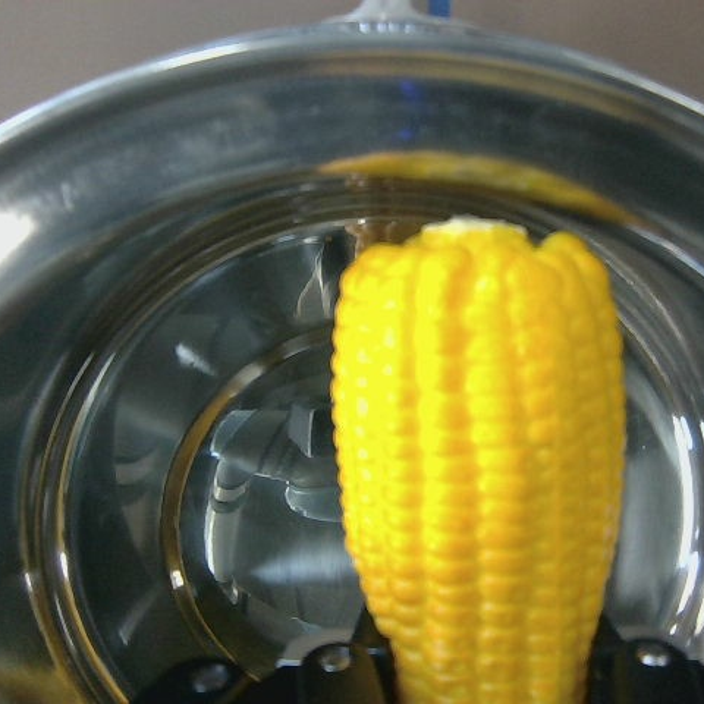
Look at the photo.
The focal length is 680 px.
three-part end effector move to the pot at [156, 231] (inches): 2 left, then 3 up, then 1 back
